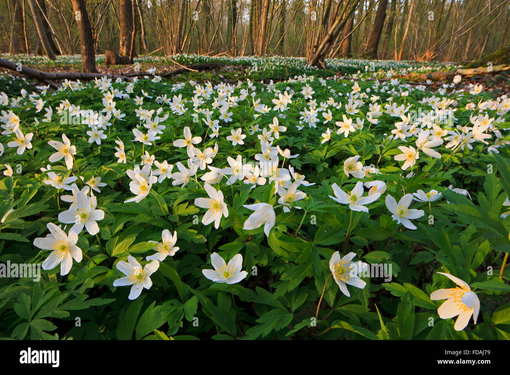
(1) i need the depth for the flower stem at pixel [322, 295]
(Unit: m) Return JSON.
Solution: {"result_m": 0.220}
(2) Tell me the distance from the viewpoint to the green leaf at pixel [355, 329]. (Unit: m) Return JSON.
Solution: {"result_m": 0.214}
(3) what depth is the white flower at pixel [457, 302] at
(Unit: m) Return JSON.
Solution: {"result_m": 0.191}
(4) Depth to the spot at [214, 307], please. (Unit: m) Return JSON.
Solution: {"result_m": 0.231}
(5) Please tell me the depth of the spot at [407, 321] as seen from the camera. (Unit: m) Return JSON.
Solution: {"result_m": 0.204}
